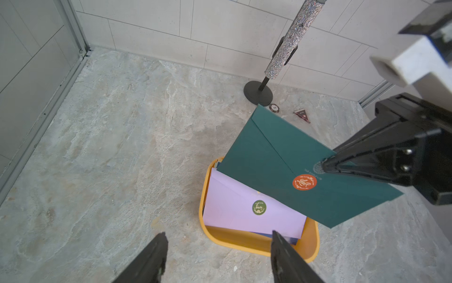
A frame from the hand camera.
**Question:** Tell me how far into the scene the storage box at 253,243 sits, measured from the camera. I need it in metres. No need to be exact. Leave out the unit.
**Answer:** 0.31

**Question:** What is the separation between the fingertips and the lilac envelope at 233,207 (metres)? No need to be exact. Leave out the unit.
**Answer:** 0.23

**Question:** Where does the storage box at 253,243 sit, left or right, with respect to the gripper?
**Answer:** right

**Question:** Under 0.3 m from my fingertips to the dark green envelope at 273,153? True or false?
**Answer:** true

**Question:** How much should the hand move up or down, in its own frame, to line up with the storage box at 253,243 (metres)? No need to be exact.
**Answer:** down 0.21

